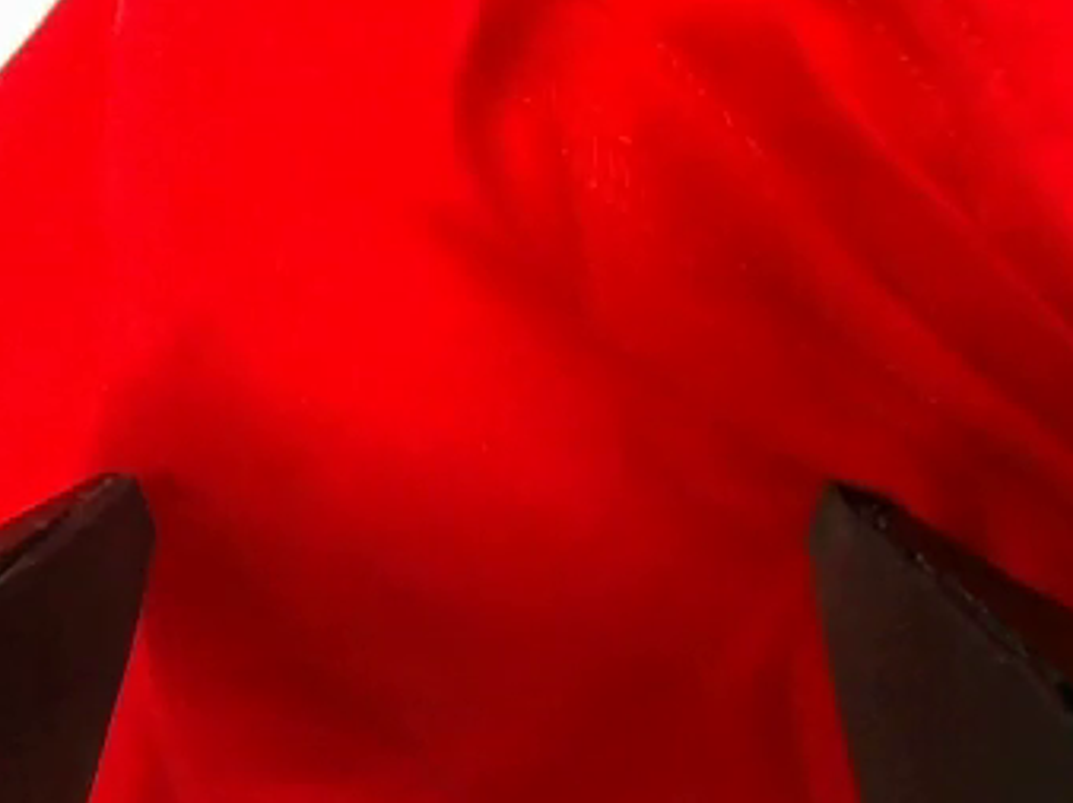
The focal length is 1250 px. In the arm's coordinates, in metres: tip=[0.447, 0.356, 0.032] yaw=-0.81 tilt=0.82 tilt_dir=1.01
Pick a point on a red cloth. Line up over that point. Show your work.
Red cloth: pixel (668, 58)
Going straight down, the gripper lands at: (478, 509)
Error right in the image ≈ 0.021 m
Error up in the image ≈ 0.053 m
Image right, in the arm's axes = (cos(yaw), sin(yaw)) = (cos(-0.81), sin(-0.81)) = (0.689, -0.724)
Image up, in the arm's axes = (-sin(yaw), cos(yaw)) = (0.724, 0.689)
Move = error right · image right + error up · image up = 0.021 · (0.689, -0.724) + 0.053 · (0.724, 0.689) = (0.053, 0.021) m
Target = tip + move = (0.447, 0.356) + (0.053, 0.021) = (0.500, 0.377) m
Length of the move = √(0.053² + 0.021²) = 0.057 m
Lined up already (within 0.02 m)? 0.057 ≥ 0.02, so no
